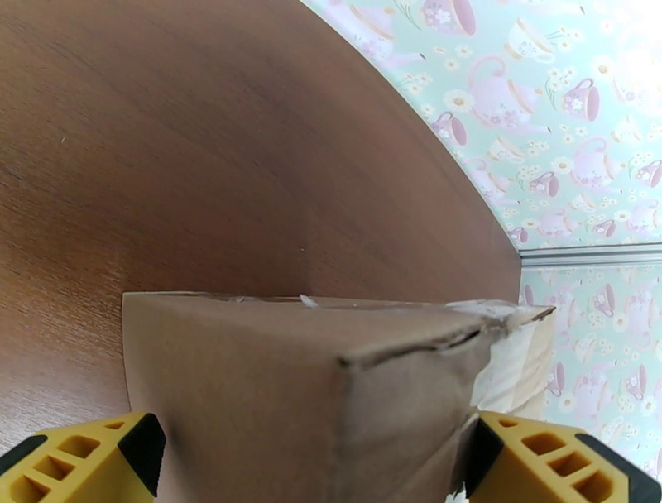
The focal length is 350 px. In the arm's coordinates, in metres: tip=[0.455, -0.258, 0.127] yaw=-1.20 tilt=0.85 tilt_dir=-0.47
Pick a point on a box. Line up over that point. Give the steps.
Box: at (304, 399)
Going straight down, the gripper lands at: (321, 431)
Error right in the picture ≈ -0.028 m
Error up in the picture ≈ 0.024 m
Picture right, in the arm's axes = (cos(yaw), sin(yaw)) = (cos(-1.20), sin(-1.20)) = (0.362, -0.932)
Picture up, in the arm's axes = (-sin(yaw), cos(yaw)) = (0.932, 0.362)
Move = error right × picture right + error up × picture up = -0.028 × (0.362, -0.932) + 0.024 × (0.932, 0.362) = (0.012, 0.035) m
Target = tip + move = (0.455, -0.258) + (0.012, 0.035) = (0.467, -0.223) m
Distance to move = √(0.012² + 0.035²) = 0.037 m
Lined up to begin with (within 0.02 m)? 0.037 ≥ 0.02, so no
